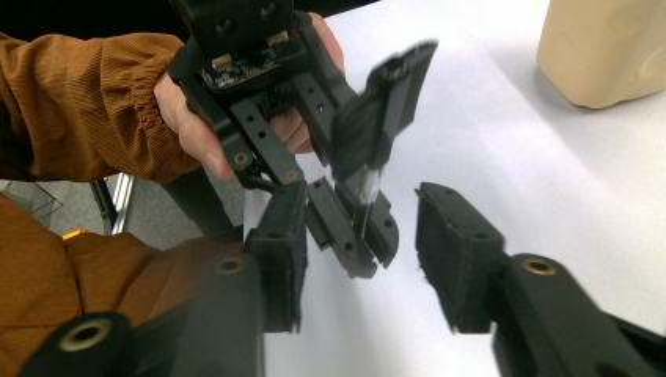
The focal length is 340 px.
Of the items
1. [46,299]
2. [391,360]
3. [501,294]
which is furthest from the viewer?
[46,299]

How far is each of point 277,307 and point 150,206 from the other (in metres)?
1.434

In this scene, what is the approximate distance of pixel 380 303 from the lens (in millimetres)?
241

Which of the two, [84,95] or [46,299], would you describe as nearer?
[84,95]

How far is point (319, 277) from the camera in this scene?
26.5cm

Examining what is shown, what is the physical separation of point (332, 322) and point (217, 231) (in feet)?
1.213

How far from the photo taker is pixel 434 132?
311 millimetres

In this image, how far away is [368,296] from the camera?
0.810 feet

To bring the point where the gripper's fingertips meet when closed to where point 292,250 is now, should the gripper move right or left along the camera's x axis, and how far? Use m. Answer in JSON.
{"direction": "left", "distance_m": 0.017}

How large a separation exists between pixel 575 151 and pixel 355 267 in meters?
0.235

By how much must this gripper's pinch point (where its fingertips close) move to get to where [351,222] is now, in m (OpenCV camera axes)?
(-0.002, 0.006, 0.014)

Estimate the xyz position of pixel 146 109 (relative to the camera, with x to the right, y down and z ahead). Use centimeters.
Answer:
(-13.3, -5.6, 24.3)

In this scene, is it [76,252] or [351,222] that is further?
[76,252]

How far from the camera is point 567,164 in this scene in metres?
0.261

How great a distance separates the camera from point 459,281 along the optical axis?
0.238 feet

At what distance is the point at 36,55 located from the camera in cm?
30.7

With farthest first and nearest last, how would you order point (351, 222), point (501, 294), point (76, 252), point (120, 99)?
point (76, 252) → point (120, 99) → point (351, 222) → point (501, 294)

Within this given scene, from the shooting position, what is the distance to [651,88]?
0.856 ft

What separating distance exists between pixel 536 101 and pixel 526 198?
103 millimetres

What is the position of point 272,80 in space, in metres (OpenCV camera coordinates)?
(-0.028, -0.051, 0.161)

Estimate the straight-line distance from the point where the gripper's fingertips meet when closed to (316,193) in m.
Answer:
0.024

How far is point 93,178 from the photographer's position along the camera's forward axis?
35.7 centimetres

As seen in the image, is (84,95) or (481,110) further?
(481,110)

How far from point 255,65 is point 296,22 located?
3.3 cm

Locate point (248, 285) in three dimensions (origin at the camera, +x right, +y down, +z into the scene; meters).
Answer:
(-0.016, 0.018, 0.064)

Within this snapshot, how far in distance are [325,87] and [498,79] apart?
9.52 inches

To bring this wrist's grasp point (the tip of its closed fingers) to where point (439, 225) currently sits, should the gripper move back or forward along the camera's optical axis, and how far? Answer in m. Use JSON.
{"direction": "back", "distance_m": 0.030}
